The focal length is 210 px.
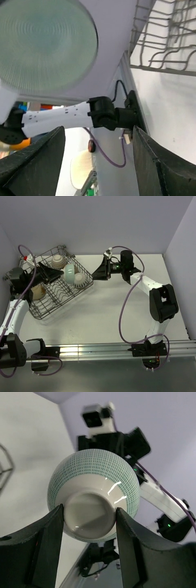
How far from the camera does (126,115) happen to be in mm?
608

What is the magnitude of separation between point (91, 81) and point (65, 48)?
0.687 meters

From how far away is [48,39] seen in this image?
22.5 cm

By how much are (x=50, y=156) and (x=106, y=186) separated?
0.802 metres

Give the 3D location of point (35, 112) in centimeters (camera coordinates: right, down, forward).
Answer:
(-18.0, 4.1, 60.1)

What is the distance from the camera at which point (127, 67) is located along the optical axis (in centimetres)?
76.6

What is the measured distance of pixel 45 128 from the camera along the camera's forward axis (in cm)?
57.7

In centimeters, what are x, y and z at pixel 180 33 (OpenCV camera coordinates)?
(19.0, -14.8, 47.4)

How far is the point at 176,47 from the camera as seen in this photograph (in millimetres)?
482

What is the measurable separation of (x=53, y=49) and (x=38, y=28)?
2.6 cm

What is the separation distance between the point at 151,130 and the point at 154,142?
0.467m

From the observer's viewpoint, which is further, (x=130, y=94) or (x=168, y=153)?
(x=130, y=94)

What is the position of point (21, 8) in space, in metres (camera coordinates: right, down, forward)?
(-0.072, -0.084, 0.200)

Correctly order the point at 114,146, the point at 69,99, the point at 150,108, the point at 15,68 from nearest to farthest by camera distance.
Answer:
the point at 15,68, the point at 150,108, the point at 114,146, the point at 69,99

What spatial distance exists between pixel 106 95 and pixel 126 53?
247 millimetres

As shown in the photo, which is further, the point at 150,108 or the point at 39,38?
the point at 150,108

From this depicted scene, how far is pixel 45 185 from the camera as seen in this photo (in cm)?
10.0

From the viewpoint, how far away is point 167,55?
20.30 inches

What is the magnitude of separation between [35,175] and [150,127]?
0.504 m

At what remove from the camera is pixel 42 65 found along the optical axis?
0.232 m

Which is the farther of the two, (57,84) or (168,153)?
(57,84)

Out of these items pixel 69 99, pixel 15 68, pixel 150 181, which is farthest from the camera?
pixel 69 99

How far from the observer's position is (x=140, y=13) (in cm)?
70.2
